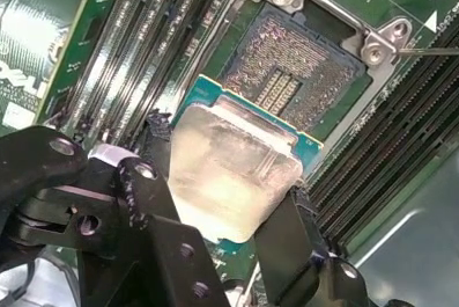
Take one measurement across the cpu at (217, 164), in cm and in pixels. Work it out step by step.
Physical span ≈ 4.1 cm
Edges: (171, 137), (280, 200)
Apparent span = √((280 - 171)² + (200 - 137)²) = 126 px
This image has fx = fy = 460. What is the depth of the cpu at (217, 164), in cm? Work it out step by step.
Distance = focal length · physical span / apparent span = 460 · 4.1 / 126 = 15.0 cm
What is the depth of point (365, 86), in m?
0.196
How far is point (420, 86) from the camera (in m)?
0.197
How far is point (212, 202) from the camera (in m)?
0.150
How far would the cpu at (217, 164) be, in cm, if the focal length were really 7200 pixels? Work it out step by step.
Distance = focal length · physical span / apparent span = 7200 · 4.1 / 126 = 234.3 cm
